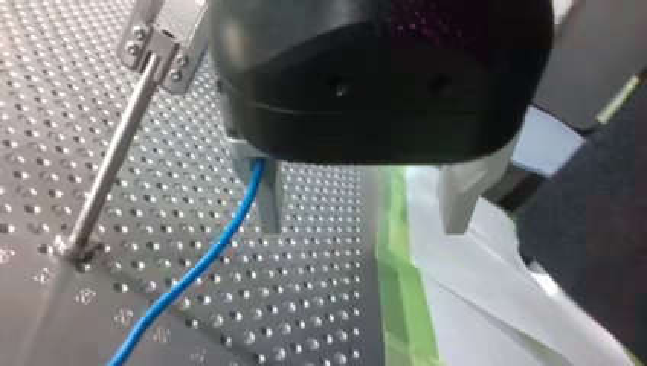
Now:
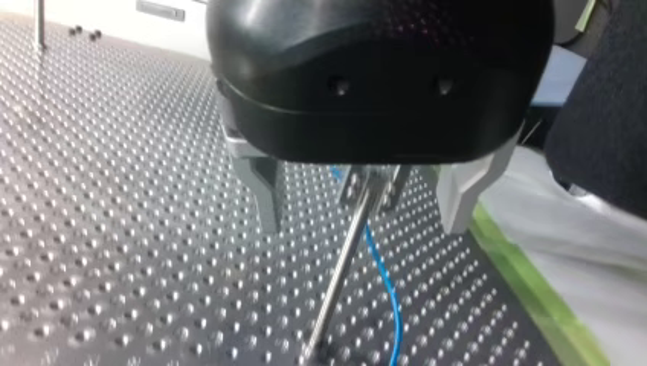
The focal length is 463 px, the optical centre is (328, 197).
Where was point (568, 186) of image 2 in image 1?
[529, 262]
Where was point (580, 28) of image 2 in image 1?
[600, 119]
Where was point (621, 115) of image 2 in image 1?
[603, 202]
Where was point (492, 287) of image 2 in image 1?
[356, 291]
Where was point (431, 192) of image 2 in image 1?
[359, 193]
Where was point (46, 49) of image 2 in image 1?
out of view
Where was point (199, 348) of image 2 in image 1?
out of view
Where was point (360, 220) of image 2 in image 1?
[144, 88]
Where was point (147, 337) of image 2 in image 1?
out of view
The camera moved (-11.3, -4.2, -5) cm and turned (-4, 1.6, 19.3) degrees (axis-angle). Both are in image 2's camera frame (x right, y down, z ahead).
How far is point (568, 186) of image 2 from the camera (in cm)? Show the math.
Same point in image 1: (529, 262)
Lens distortion: small
Corrected for the turn = (529, 262) rotated by (4, -1.6, -19.3) degrees = (518, 163)
Disparity in x = 518 − 568 = -50 px
Pixels from centre = 518 − 328 = 190 px
Depth = (focal length × move right − pixels from centre × move ahead) / disparity = (463 × (-11.3) − 190 × (-5)) / (-50) = (-5231.9 − (-950)) / (-50) = -4281.9 / (-50) = 85.6 cm
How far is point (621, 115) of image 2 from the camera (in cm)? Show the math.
Same point in image 1: (603, 202)
Lens distortion: small
Corrected for the turn = (603, 202) rotated by (4, -1.6, -19.3) degrees = (569, 82)
Disparity in x = 569 − 621 = -52 px
Pixels from centre = 569 − 328 = 241 px
Depth = (focal length × move right − pixels from centre × move ahead) / disparity = (463 × (-11.3) − 241 × (-5)) / (-52) = (-5231.9 − (-1205)) / (-52) = -4026.9 / (-52) = 77.4 cm
